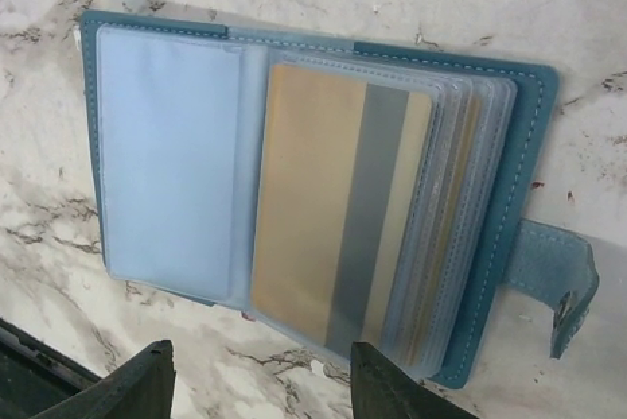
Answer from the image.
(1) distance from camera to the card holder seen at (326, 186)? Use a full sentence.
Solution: The estimated depth of the card holder seen at (326, 186) from the camera is 0.158 metres.
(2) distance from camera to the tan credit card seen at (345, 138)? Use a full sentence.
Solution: The estimated depth of the tan credit card seen at (345, 138) from the camera is 0.149 metres.
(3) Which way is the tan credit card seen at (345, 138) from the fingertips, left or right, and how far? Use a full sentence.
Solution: With respect to the gripper tips, the lateral displacement of the tan credit card seen at (345, 138) is 0.024 metres right.
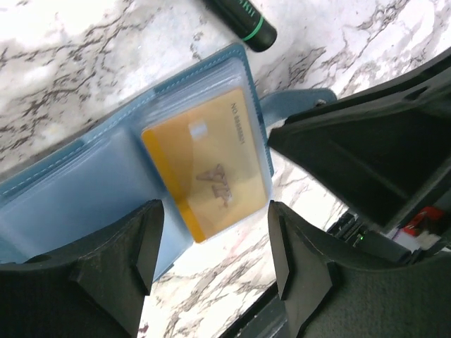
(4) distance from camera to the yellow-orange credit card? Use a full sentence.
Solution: The estimated depth of the yellow-orange credit card from the camera is 0.144 metres.
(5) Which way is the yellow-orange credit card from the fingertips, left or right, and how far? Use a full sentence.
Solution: With respect to the gripper tips, the lateral displacement of the yellow-orange credit card is 0.006 metres left.
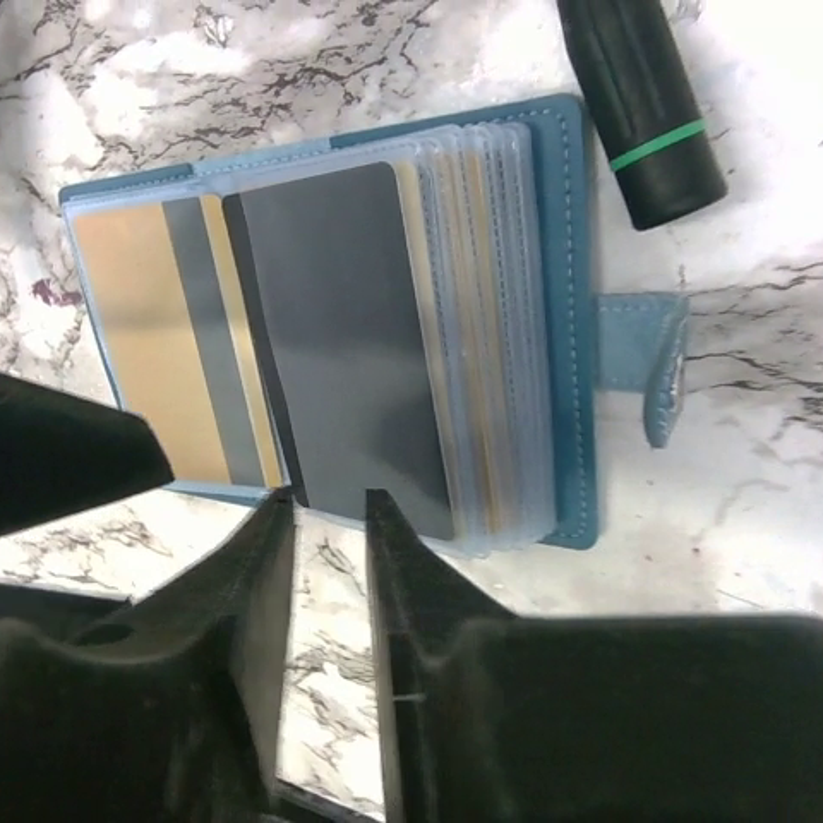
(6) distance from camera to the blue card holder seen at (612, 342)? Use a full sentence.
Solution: The estimated depth of the blue card holder from the camera is 0.143 metres.
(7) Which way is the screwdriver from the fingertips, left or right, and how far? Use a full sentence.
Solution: With respect to the gripper tips, the lateral displacement of the screwdriver is 0.052 metres right.
